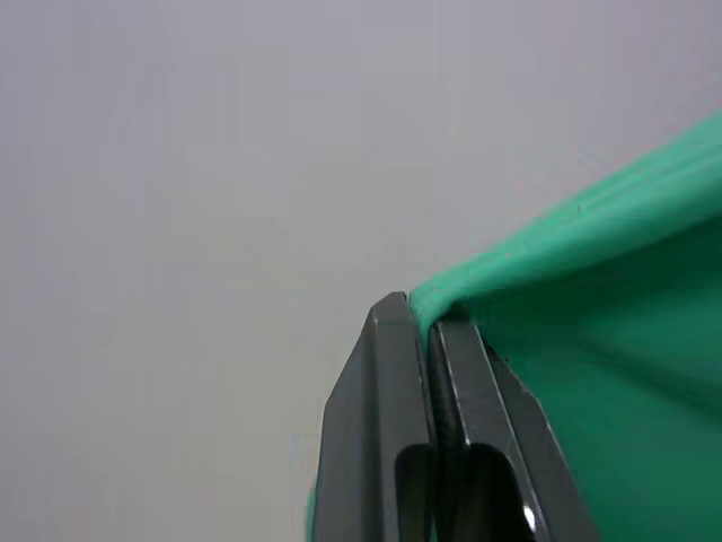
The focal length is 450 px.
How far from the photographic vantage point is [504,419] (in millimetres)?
61

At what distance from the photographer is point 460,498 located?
64 millimetres

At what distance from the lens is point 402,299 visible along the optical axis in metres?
0.085

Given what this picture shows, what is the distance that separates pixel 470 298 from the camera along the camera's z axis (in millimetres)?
82

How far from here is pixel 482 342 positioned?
0.073m

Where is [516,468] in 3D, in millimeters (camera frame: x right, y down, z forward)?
(21, 26, 58)

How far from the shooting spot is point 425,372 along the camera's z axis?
0.238ft

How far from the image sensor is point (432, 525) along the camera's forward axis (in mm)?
67

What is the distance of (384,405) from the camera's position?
65mm

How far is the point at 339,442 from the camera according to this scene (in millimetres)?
65
